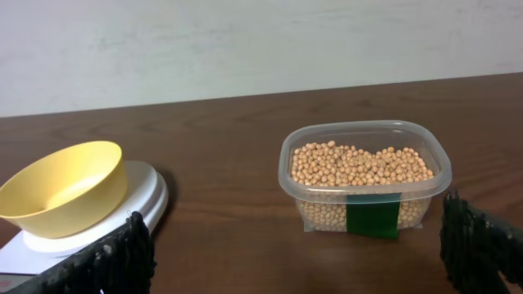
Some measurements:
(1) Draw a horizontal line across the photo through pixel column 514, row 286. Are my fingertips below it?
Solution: no
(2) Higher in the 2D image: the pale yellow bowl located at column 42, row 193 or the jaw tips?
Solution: the pale yellow bowl located at column 42, row 193
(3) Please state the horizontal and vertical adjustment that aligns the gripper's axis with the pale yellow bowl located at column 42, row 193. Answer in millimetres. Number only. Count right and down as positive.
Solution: [-273, 127]
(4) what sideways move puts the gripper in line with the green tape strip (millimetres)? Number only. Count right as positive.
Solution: 79
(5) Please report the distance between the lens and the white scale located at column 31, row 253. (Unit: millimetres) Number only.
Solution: 294
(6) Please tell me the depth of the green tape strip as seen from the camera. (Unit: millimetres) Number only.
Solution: 272
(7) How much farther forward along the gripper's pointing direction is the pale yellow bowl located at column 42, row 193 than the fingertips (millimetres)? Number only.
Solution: 191
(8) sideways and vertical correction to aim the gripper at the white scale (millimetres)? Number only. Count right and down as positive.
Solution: [-259, 165]
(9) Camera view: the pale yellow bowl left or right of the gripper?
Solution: left
